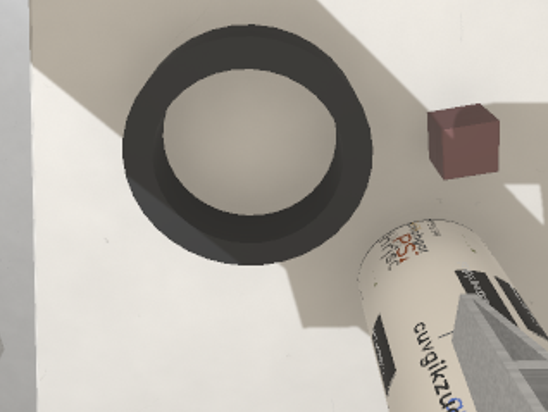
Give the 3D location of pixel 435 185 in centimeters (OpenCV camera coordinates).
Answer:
(7.4, -1.0, 24.2)

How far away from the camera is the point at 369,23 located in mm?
206

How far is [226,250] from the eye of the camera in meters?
0.229

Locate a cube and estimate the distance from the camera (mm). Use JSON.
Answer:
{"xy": [464, 142], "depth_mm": 207}

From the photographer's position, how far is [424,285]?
0.685 feet

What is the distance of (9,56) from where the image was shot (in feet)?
3.268

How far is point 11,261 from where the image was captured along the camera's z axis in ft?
4.030

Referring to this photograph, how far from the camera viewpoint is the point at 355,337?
0.938 ft

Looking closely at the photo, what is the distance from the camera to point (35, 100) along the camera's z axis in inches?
8.64

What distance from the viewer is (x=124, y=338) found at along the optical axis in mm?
284

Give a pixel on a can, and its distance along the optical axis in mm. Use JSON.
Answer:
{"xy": [435, 388], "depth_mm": 172}
